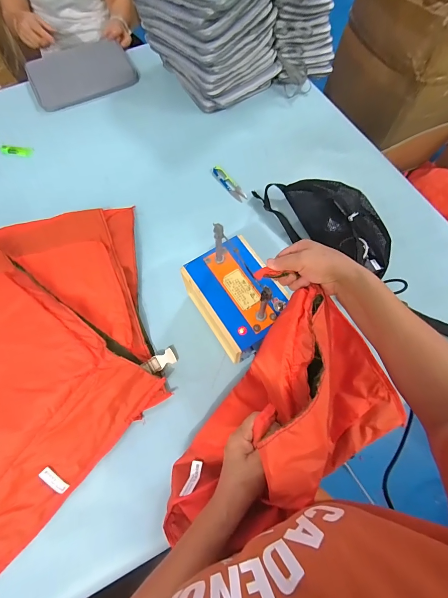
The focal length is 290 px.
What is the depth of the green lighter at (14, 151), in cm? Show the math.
Opposite edges: (0, 148), (32, 153)
Real size ≈ 8.5 cm
Size in the image = √((32 - 0)² + (153 - 148)²) = 32 px
Depth = focal length × real size / size in the image = 290 × 8.5 / 32 = 77.0 cm
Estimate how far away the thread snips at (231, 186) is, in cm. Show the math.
Opposite edges: (214, 166), (245, 199)
Real size ≈ 11.0 cm
Size in the image = √((245 - 214)² + (199 - 166)²) = 45 px
Depth = focal length × real size / size in the image = 290 × 11.0 / 45 = 70.9 cm
